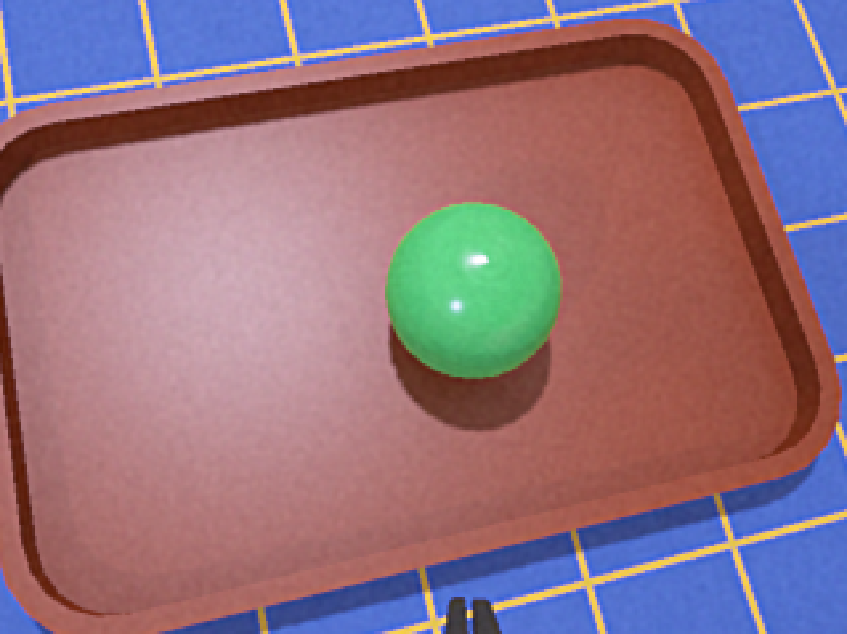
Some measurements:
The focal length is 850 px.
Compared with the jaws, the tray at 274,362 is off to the left.
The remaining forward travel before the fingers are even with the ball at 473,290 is 8 cm.
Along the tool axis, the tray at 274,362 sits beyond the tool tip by 10 cm.
